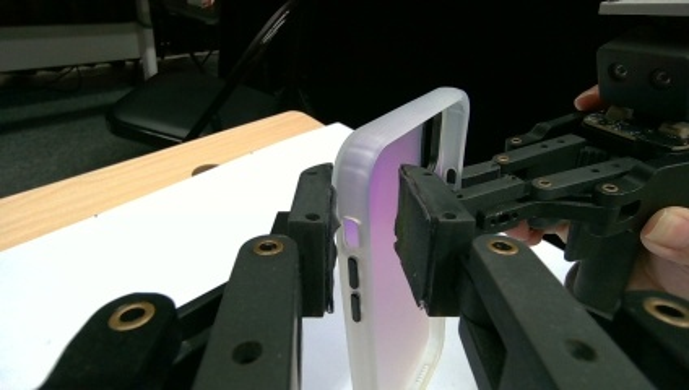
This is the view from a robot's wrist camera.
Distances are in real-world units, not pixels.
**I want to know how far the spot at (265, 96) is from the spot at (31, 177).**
0.889 metres

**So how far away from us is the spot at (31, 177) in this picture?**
1.228 metres

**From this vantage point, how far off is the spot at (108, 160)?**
1.375 metres

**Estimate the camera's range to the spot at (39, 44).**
1.285 metres

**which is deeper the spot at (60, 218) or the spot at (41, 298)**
the spot at (60, 218)

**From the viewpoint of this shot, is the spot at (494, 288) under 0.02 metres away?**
nope

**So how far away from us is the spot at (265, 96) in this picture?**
1.128 metres

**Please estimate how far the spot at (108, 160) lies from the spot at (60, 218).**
1.196 metres

